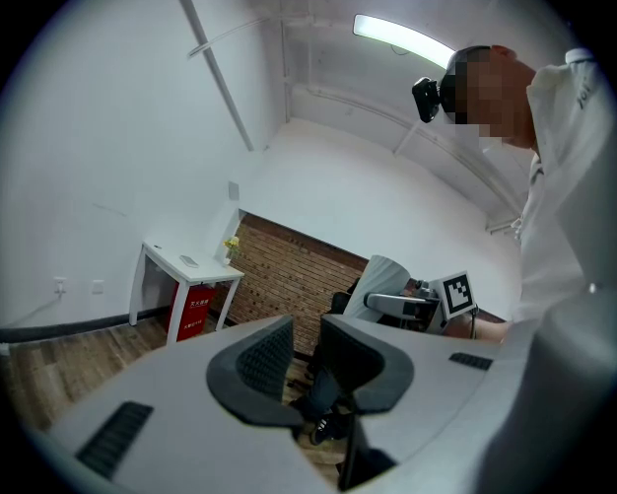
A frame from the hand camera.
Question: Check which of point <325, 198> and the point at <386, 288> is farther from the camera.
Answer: point <325, 198>

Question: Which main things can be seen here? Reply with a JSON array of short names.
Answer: ["person in white top", "head-mounted device", "gripper jaws", "pale desk", "device with square marker", "small white table", "red object under table", "yellow item on table", "ceiling light", "wall sockets"]

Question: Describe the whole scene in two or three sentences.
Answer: A person in a white top with a dark device strapped to their head leans over a pale desk in a white-walled room. Two dark gripper jaws are in the foreground, and a device with a black-and-white square marker is to their right. Behind are a small white table, a brick-patterned section of wall and a wood-look floor.

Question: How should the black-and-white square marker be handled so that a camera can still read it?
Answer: Keep it flat, clean and uncovered.

